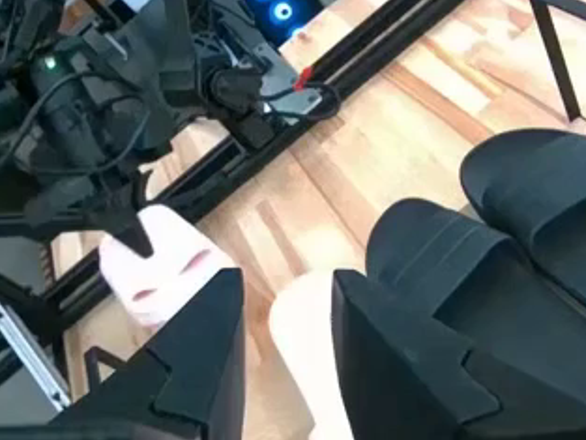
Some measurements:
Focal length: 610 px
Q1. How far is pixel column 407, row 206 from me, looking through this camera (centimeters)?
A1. That's 49.5 cm.

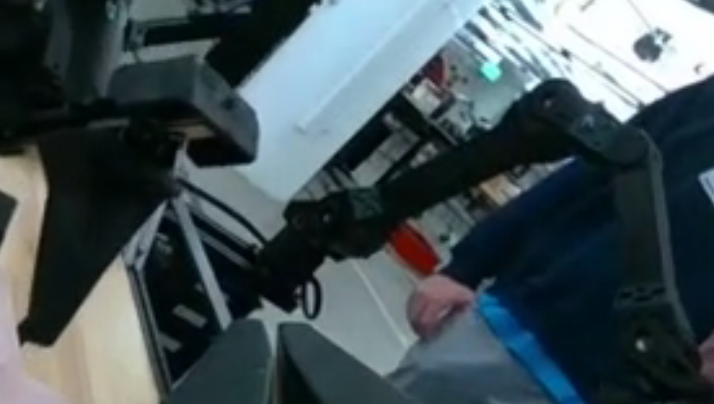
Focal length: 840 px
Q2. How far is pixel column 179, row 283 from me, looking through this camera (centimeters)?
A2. That's 76.8 cm.

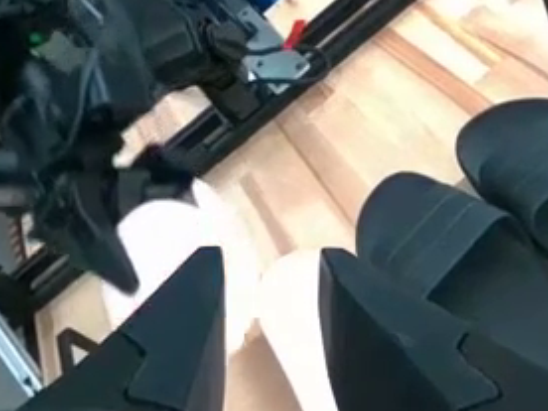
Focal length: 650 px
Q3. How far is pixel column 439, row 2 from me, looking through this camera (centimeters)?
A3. That's 69.5 cm.

